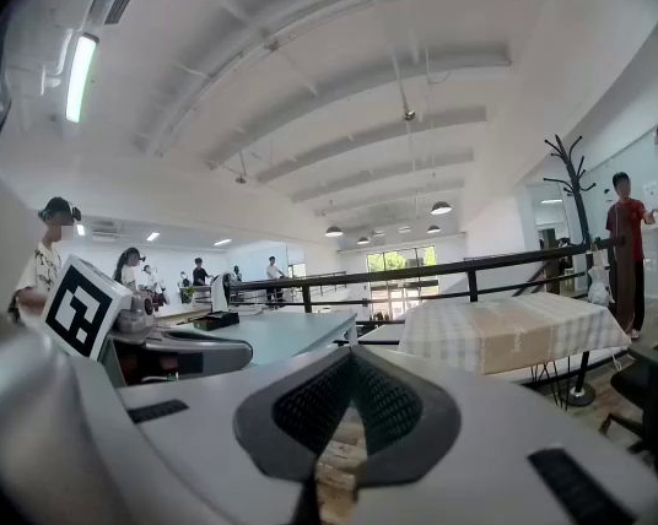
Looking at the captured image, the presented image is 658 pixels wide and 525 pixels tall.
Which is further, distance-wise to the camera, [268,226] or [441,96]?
[268,226]

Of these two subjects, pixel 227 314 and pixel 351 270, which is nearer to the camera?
pixel 227 314

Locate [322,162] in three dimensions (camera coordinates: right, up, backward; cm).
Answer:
(-19.6, 236.2, -407.2)

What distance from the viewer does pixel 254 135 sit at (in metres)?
2.812

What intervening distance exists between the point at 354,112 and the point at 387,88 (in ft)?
2.325

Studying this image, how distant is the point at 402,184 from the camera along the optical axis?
496.1 centimetres

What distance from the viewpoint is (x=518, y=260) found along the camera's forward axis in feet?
2.905

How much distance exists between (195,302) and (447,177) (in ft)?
21.155

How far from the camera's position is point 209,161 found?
320.4cm

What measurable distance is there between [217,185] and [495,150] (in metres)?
6.360

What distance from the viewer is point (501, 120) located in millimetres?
1935

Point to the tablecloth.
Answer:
[513,331]

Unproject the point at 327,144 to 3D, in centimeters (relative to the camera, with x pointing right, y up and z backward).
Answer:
(-8.4, 250.6, -353.0)

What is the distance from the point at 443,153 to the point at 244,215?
17.975 ft

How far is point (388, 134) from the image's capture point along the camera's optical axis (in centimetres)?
312.8

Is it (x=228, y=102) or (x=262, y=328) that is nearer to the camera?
(x=262, y=328)

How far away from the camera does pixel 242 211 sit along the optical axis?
4839 millimetres

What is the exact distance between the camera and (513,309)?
674 mm
